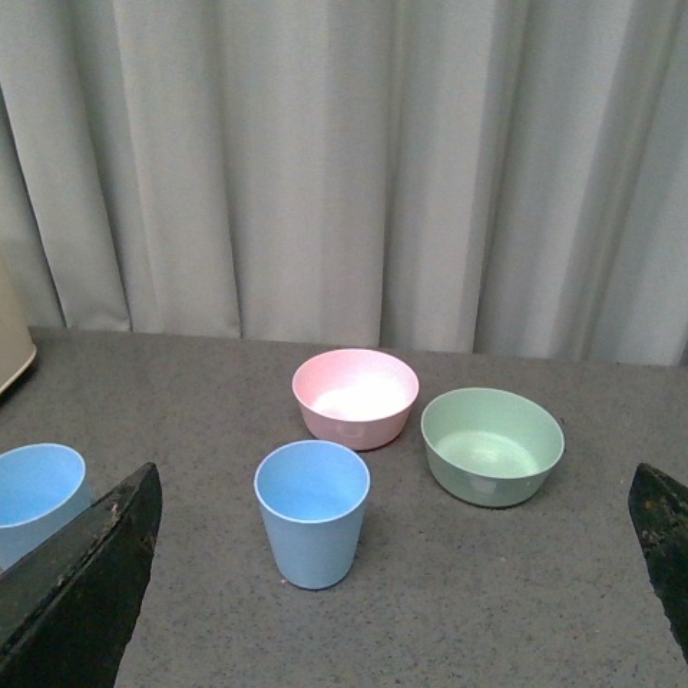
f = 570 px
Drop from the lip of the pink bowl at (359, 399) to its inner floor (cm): 4.3 cm
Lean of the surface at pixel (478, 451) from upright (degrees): 83°
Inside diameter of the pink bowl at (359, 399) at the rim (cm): 11.4 cm
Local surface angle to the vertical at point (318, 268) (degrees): 3°
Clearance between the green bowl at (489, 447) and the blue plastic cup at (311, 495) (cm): 7.7 cm
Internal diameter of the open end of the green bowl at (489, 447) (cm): 11.5 cm
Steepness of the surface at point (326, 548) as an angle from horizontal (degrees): 82°
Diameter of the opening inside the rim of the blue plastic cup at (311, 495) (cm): 7.3 cm
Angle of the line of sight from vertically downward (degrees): 60°
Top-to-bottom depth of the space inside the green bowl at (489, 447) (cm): 4.4 cm
